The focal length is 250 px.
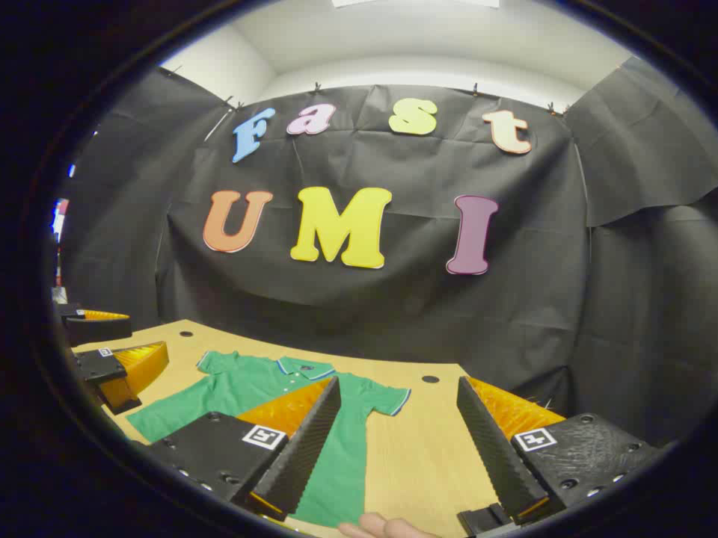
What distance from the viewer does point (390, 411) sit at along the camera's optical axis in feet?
1.481

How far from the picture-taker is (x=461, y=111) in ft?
2.580

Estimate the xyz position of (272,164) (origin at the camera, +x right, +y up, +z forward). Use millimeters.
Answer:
(-398, 509, 910)

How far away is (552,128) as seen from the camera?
0.625 m

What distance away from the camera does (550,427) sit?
0.049m

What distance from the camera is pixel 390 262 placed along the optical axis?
783 millimetres

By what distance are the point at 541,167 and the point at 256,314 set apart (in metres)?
1.282

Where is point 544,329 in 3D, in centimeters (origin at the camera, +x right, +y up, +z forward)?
(59.3, -22.7, 58.2)

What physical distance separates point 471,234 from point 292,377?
2.387 feet

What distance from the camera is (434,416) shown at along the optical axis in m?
0.424

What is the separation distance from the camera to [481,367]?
69.3cm

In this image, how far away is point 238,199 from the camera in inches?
35.88

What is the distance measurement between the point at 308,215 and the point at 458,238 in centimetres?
53.7

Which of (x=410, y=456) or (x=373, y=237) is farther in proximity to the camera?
(x=373, y=237)

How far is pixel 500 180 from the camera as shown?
2.298 ft

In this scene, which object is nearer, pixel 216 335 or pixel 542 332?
pixel 542 332

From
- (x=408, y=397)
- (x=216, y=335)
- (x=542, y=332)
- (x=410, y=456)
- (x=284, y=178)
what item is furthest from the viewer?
(x=284, y=178)

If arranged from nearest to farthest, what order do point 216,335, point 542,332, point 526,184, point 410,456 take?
point 410,456, point 542,332, point 526,184, point 216,335

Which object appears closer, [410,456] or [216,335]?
[410,456]

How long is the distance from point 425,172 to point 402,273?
42.6 centimetres

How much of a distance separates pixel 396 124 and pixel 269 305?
96.2 cm

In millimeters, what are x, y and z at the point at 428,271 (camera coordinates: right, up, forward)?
(227, -9, 759)

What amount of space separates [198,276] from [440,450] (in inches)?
43.20
